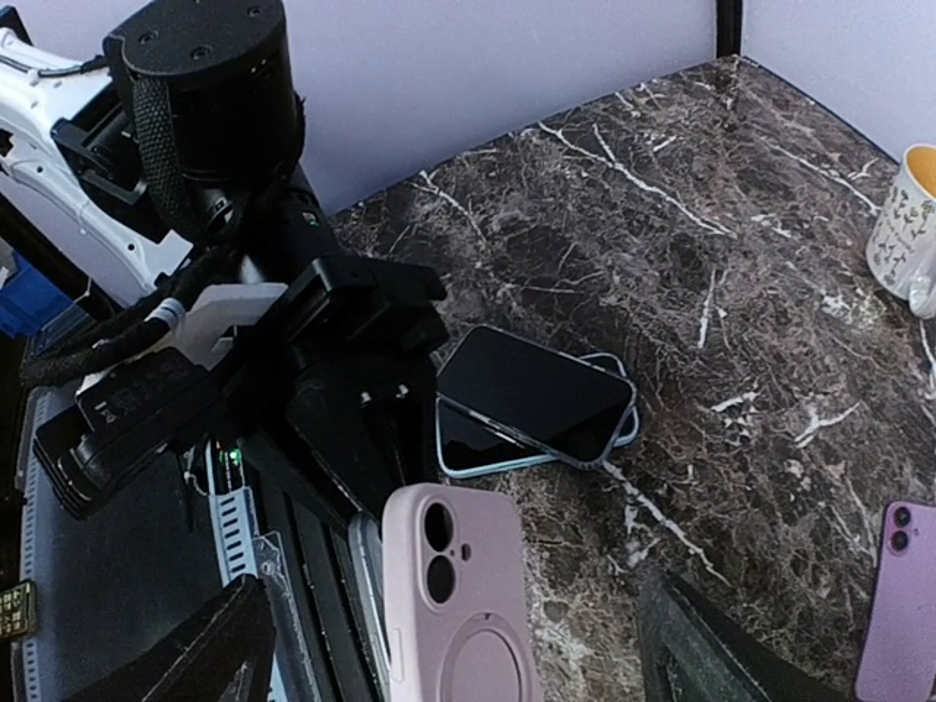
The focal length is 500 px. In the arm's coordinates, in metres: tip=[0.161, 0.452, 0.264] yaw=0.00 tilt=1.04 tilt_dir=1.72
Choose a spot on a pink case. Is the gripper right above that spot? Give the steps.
Pink case: at (462, 650)
Going straight down, the gripper lands at: (520, 623)
Gap right in the image ≈ -0.016 m
Gap up in the image ≈ -0.010 m
Image right, in the arm's axes = (cos(yaw), sin(yaw)) = (cos(0.00), sin(0.00)) = (1.000, 0.000)
Image up, in the arm's axes = (-sin(yaw), cos(yaw)) = (0.000, 1.000)
Move = gap right × image right + gap up × image up = -0.016 × (1.000, 0.000) + (-0.010) × (0.000, 1.000) = (-0.016, -0.010) m
Target = tip + move = (0.161, 0.452) + (-0.016, -0.010) = (0.145, 0.442) m
Distance to move = √((-0.016)² + (-0.010)²) = 0.019 m
Lined up (within 0.02 m)? 0.019 < 0.02, so yes
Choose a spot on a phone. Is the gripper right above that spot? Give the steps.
Phone: at (534, 394)
Going straight down, the gripper lands at: (520, 623)
Gap right in the image ≈ 0.002 m
Gap up in the image ≈ 0.168 m
Image right, in the arm's axes = (cos(yaw), sin(yaw)) = (cos(0.00), sin(0.00)) = (1.000, 0.000)
Image up, in the arm's axes = (-sin(yaw), cos(yaw)) = (0.000, 1.000)
Move = gap right × image right + gap up × image up = 0.002 × (1.000, 0.000) + 0.168 × (0.000, 1.000) = (0.002, 0.168) m
Target = tip + move = (0.161, 0.452) + (0.002, 0.168) = (0.163, 0.620) m
Distance to move = √(0.002² + 0.168²) = 0.168 m
Lined up (within 0.02 m)? 0.168 ≥ 0.02, so no
